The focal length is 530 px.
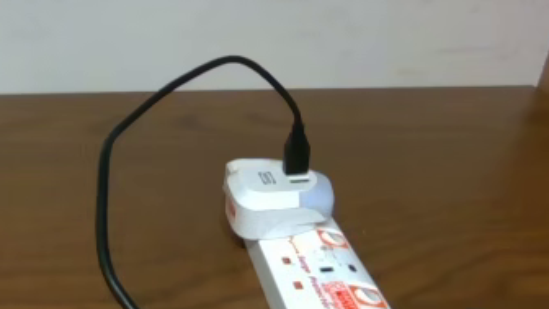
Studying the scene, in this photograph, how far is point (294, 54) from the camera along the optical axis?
0.637 meters

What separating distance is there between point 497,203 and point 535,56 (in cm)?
33.5

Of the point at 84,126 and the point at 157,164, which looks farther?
the point at 84,126

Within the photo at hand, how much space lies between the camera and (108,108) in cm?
54.8

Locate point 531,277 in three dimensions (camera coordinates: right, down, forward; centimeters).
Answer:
(17.1, 8.4, 39.4)

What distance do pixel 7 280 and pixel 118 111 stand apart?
26.3 centimetres

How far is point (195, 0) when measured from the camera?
1.875ft

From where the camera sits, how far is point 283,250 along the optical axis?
334mm

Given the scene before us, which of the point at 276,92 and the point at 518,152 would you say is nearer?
the point at 518,152

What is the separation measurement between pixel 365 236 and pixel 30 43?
395 millimetres

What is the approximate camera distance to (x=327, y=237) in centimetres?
34.9

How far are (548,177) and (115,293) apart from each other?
404 mm

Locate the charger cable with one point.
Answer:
[124, 295]

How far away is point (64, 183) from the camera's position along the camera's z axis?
0.413 meters

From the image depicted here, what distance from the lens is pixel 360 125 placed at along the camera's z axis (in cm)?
58.1

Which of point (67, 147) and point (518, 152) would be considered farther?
point (518, 152)

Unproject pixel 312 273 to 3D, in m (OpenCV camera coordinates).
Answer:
(0.021, 0.070, 0.317)

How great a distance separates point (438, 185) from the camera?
49.1 centimetres
